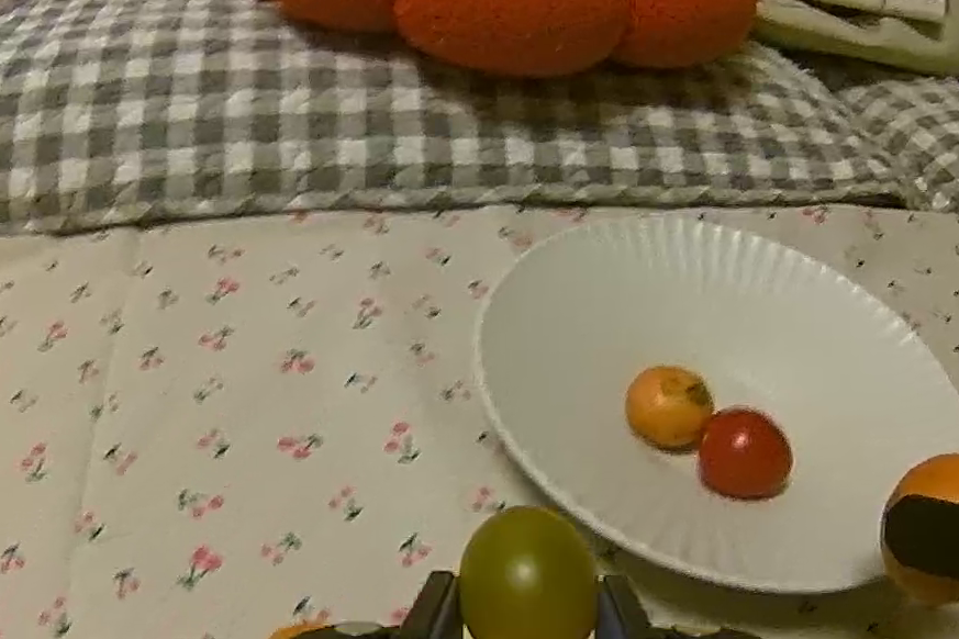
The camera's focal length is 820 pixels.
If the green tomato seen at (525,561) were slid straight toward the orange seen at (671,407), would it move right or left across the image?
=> right
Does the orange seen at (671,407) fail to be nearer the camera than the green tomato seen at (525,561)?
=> yes
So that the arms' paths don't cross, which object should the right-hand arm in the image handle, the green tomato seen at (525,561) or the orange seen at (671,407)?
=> the orange
